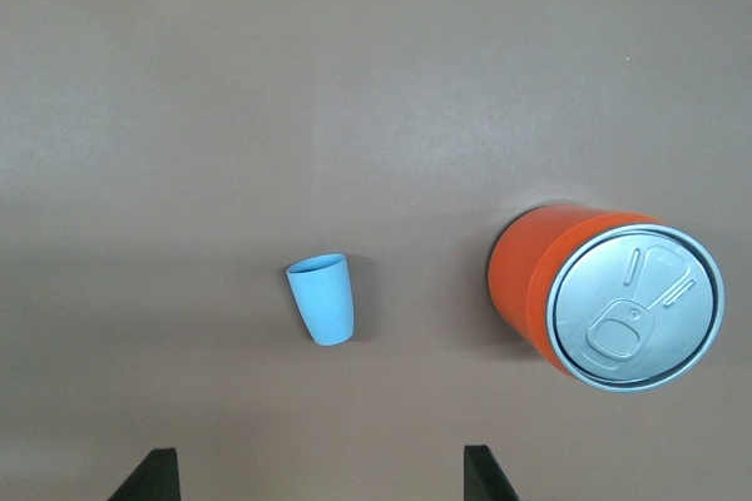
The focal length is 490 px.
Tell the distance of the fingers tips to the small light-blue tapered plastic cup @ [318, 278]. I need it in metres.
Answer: It's 0.439 metres.
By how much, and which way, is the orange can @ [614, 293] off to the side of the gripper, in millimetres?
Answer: Probably 256 millimetres right.
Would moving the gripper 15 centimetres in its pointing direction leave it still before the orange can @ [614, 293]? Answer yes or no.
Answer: yes
